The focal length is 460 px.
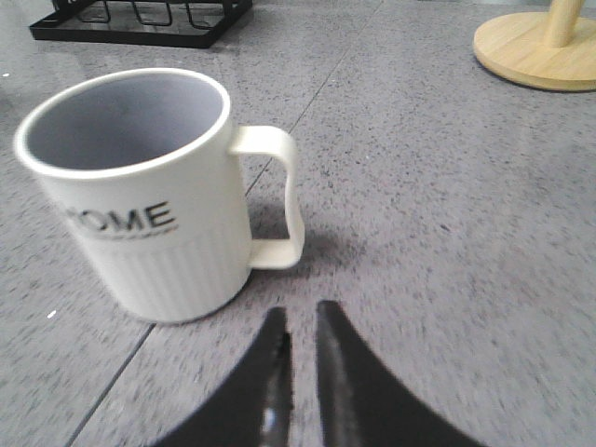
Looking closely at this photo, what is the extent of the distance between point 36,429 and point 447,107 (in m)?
0.322

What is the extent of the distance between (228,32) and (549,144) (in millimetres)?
334

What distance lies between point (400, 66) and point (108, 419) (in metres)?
0.346

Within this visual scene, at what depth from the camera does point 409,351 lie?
0.204 meters

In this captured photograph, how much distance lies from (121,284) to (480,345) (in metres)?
0.160

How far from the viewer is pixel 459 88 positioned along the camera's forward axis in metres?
0.369

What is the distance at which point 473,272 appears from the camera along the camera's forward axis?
23.4 cm

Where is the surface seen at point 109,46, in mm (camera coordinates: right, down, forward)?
(-194, -174, 482)

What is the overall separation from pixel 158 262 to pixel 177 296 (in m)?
0.025

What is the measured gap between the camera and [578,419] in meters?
0.178

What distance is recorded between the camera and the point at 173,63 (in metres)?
0.441

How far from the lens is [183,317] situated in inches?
8.53

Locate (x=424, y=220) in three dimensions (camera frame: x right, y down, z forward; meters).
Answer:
(0.074, 0.004, 0.263)

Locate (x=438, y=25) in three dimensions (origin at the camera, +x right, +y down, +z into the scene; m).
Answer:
(0.143, -0.188, 0.464)

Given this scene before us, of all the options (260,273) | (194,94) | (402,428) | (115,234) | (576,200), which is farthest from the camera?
(576,200)

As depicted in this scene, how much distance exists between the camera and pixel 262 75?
0.411m

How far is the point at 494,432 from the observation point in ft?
0.581

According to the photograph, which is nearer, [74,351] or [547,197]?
[74,351]

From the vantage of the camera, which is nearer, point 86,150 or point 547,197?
point 86,150

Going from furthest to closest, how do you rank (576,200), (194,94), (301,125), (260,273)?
(301,125) → (576,200) → (260,273) → (194,94)

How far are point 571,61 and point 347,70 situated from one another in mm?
176

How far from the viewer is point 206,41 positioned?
0.458 metres
